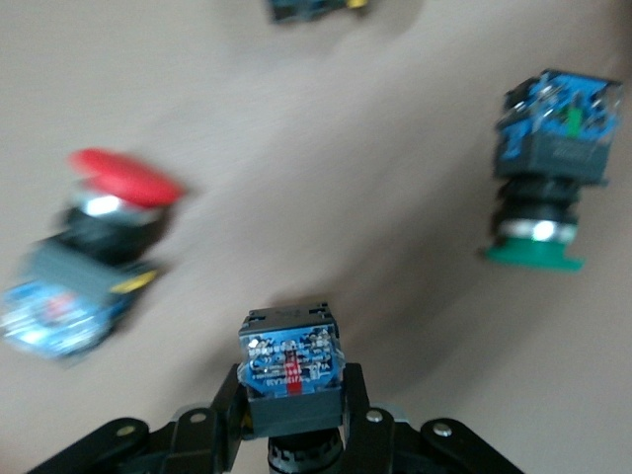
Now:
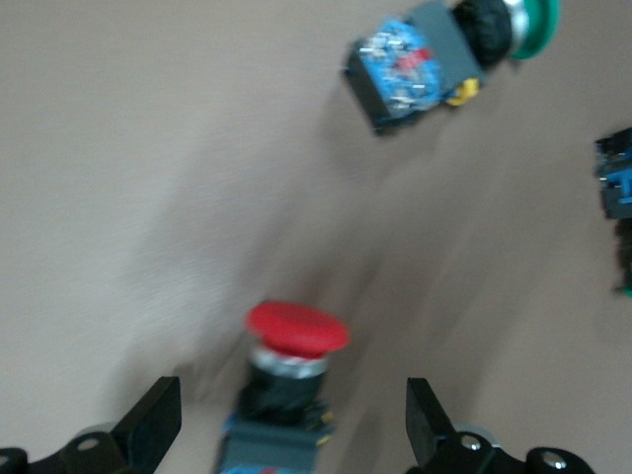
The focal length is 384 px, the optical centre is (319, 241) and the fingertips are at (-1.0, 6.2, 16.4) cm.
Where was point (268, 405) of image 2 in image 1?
[78, 235]
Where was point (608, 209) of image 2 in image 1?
[497, 165]
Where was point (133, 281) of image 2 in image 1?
out of view
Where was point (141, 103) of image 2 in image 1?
out of view
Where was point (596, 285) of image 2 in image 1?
[462, 240]
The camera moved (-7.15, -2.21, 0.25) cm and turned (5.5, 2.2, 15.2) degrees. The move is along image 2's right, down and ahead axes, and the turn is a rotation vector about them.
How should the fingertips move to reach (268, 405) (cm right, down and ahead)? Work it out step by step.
In image 1: (78, 235)
Lens distortion: small
Corrected for the turn = (78, 235) rotated by (-5.5, -2.2, -15.2) degrees = (66, 340)
Shift in x = 66 - 268 = -202 px
Pixels from centre = 66 - 319 = -253 px
Depth = (focal length · move right - pixels from centre · move ahead) / shift = (384 · (-7.15) - (-253) · 0.25) / (-202) = (-2745.6 - (-63.25)) / (-202) = -2682.35 / (-202) = 13.3 cm
Right of the camera = (x - centre x) · depth / focal length = (268 - 319) · 13.3 / 384 = -1.8 cm
Down from the camera = (y - centre y) · depth / focal length = (405 - 241) · 13.3 / 384 = 5.7 cm
From the fingertips = (right, down, depth) - fingertips = (-1.8, 5.7, 13.3) - (-1.0, 6.2, 16.4) = (-0.8, -0.5, -3.1) cm
Between the fingers? maybe
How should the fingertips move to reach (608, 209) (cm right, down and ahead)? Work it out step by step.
In image 1: (497, 165)
Lens distortion: small
Corrected for the turn = (497, 165) rotated by (-5.5, -2.2, -15.2) degrees = (456, 163)
Shift in x = 456 - 608 = -152 px
Pixels from centre = 456 - 319 = 137 px
Depth = (focal length · move right - pixels from centre · move ahead) / shift = (384 · (-7.15) - 137 · 0.25) / (-152) = (-2745.6 - 34.25) / (-152) = -2779.85 / (-152) = 18.3 cm
Right of the camera ≈ 14.0 cm
Down from the camera ≈ -1.5 cm
From the fingertips = (right, down, depth) - fingertips = (14.0, -1.5, 18.3) - (-1.0, 6.2, 16.4) = (15.0, -7.7, 1.9) cm
Between the fingers? no
